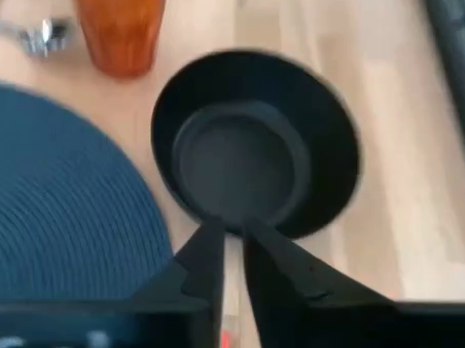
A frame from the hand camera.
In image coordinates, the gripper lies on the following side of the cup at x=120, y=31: right.
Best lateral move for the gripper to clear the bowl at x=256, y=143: left.
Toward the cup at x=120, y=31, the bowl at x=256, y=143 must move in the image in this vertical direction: up.
